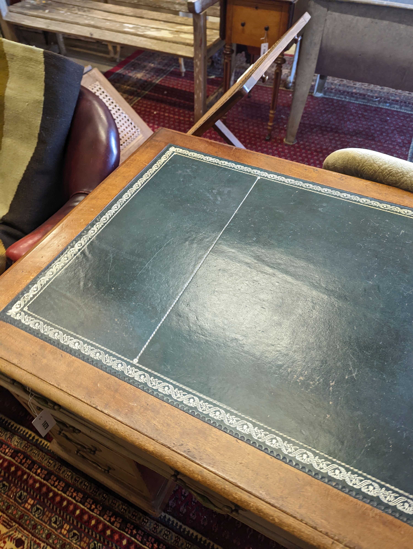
1. Check the length of the wooden drawer handle at pixel (205, 498). [centimeters] Digits only.
14.6
